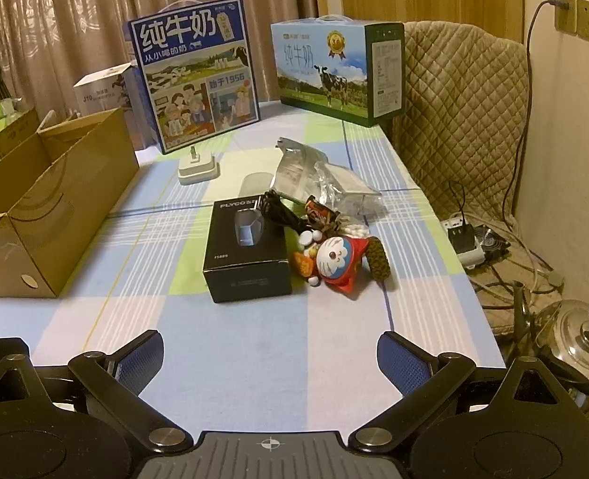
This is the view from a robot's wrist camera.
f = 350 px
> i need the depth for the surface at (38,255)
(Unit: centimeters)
About 33.1 centimeters from the camera.
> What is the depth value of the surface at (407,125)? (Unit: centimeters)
79.4 centimeters, roughly.
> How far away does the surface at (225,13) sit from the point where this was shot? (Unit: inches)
Around 22.3 inches.
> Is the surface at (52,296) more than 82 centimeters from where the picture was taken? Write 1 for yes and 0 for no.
0
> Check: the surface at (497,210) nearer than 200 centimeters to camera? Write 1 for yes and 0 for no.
1
